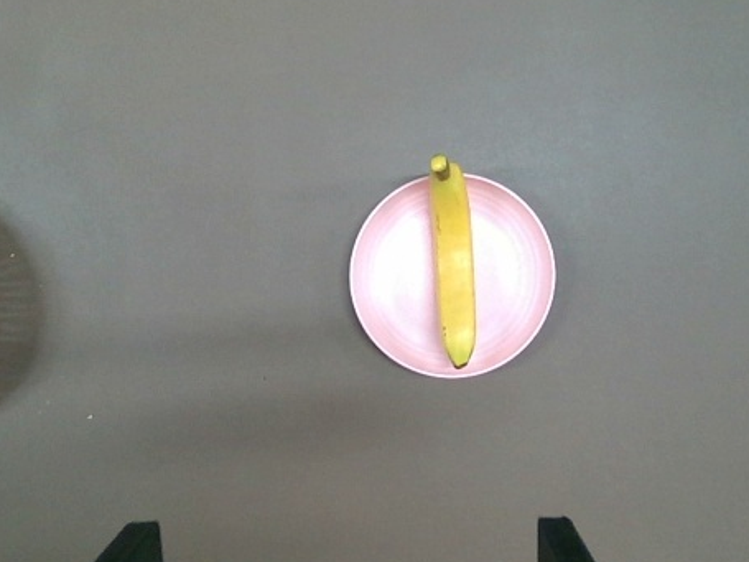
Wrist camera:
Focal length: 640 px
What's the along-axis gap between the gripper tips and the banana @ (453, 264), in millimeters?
420
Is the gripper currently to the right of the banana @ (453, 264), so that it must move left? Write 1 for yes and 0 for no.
0
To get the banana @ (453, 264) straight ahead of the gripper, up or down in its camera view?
up
